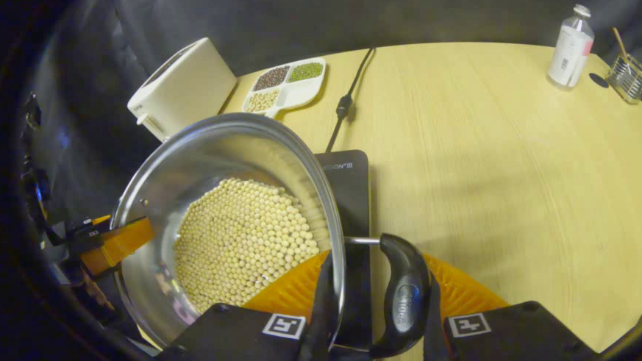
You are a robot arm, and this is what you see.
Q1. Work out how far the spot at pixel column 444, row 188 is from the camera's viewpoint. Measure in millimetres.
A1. 236 millimetres

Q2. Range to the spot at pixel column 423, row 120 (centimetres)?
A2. 28.8 centimetres

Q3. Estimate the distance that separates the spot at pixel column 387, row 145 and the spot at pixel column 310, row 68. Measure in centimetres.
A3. 24.9 centimetres

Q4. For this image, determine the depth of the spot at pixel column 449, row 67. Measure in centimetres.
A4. 32.2 centimetres

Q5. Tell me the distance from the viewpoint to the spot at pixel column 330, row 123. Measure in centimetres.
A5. 33.8 centimetres

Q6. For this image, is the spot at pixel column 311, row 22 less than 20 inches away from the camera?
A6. yes

